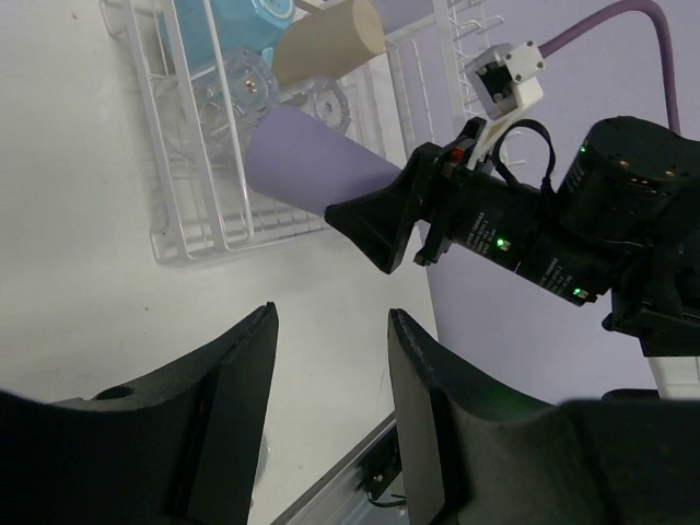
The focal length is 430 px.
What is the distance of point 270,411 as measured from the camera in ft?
1.692

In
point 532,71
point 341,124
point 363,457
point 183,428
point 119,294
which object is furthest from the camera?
point 363,457

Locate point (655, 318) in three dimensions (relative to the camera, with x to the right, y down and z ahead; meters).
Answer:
(0.188, 0.033, 0.260)

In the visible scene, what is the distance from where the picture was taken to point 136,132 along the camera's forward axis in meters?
0.414

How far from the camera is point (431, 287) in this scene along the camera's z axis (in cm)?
93.9

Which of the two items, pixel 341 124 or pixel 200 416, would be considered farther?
pixel 341 124

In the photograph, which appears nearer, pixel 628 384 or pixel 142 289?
pixel 142 289

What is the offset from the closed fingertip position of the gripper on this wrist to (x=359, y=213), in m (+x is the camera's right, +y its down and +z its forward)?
(0.014, -0.058, 0.186)

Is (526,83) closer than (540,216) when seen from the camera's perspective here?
Yes

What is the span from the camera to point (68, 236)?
14.05 inches

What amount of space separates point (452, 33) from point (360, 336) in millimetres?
437

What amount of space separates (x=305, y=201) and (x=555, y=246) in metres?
0.200

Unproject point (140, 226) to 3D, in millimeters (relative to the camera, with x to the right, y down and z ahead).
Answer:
(-200, -37, 409)

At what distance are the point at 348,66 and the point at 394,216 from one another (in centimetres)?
24.8

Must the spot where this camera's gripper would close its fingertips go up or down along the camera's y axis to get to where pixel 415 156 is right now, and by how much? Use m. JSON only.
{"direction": "up", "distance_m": 0.087}

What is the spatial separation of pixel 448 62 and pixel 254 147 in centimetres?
23.8

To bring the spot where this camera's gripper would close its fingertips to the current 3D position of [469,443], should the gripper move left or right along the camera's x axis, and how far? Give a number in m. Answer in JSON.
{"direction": "right", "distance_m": 0.021}

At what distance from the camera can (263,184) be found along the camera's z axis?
1.247 ft

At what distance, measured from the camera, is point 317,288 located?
0.609m

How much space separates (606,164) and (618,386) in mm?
706

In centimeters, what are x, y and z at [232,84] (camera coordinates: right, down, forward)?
(-10.2, -15.9, 37.6)

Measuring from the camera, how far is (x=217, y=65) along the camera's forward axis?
337mm

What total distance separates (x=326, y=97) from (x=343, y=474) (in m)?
0.498

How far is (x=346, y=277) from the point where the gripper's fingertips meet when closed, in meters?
0.519

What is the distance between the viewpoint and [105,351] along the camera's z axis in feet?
1.217

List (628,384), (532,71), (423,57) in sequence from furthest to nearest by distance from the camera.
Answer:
(423,57)
(628,384)
(532,71)

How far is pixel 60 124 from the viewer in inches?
14.19
